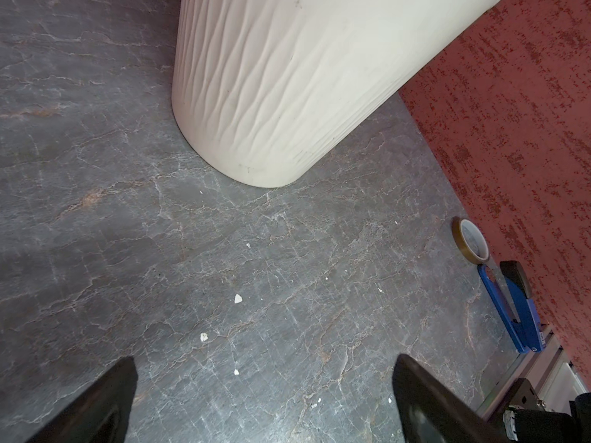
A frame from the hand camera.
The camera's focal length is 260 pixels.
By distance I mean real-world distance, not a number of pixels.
point (161, 216) / point (282, 95) distance	6.4 inches.
point (358, 403) depth	11.7 inches.
3D dist point (358, 403) to point (8, 144)	16.7 inches.
point (8, 144) distance from viewpoint	8.0 inches.
point (282, 95) observed depth	8.7 inches.
